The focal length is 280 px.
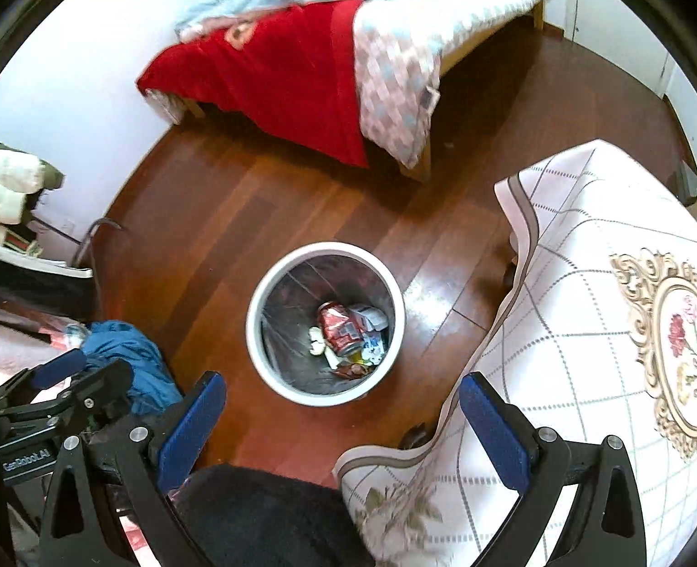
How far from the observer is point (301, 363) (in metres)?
0.520

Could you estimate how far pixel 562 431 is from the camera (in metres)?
0.149

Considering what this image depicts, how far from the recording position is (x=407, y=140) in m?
0.509

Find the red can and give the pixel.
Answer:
(340, 332)

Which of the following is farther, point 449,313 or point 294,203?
point 294,203

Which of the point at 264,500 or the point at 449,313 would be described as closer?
the point at 264,500

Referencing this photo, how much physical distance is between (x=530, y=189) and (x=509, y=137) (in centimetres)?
60.5

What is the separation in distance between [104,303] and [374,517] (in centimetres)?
142.4

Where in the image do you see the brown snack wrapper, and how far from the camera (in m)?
[354, 370], 0.560 m

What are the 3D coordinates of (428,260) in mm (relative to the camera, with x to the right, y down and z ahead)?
(198, -59, 677)

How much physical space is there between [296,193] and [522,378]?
813 mm

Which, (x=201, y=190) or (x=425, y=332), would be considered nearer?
(x=425, y=332)

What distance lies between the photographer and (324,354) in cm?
59.2

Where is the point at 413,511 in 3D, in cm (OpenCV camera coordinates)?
(5.6, 18.8, 17.2)

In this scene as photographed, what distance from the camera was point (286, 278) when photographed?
46.9 cm

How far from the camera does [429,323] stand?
628 millimetres

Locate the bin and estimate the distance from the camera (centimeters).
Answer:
(253, 330), 42.7 centimeters

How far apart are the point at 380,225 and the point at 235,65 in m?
0.652

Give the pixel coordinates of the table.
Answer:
[595,303]

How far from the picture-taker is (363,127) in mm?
572

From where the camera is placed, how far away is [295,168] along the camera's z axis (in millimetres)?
889
